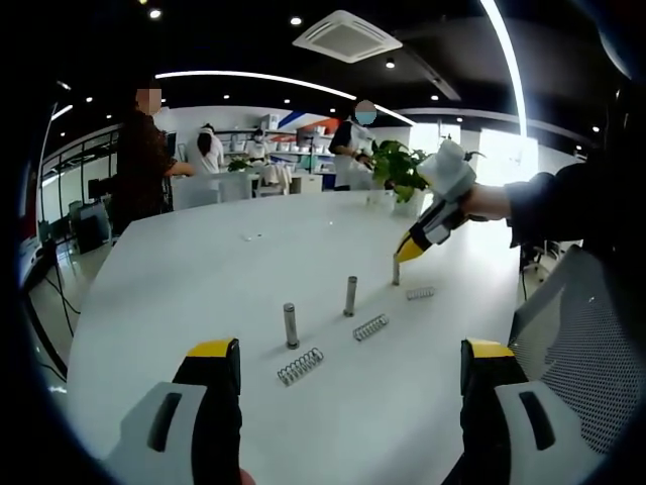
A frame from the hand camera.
- Can you tell how far point (x=276, y=267) is from the camera?
A: 0.6 metres
B: 0.4 metres
C: 0.9 metres
D: 1.4 metres
- B: 0.4 metres
- Does point (x=314, y=313) sit beyond the 0.4 metres mark from the camera?
A: No
B: Yes
- A: No
- What's the straight distance from point (x=233, y=122) over to point (x=314, y=313)?
A: 4.0 metres
B: 2.1 metres
- A: 4.0 metres
- Depth-wise, how much farther is point (x=315, y=114) than point (x=237, y=141)?
A: 0.3 metres
B: 0.6 metres
C: 1.1 metres
- B: 0.6 metres
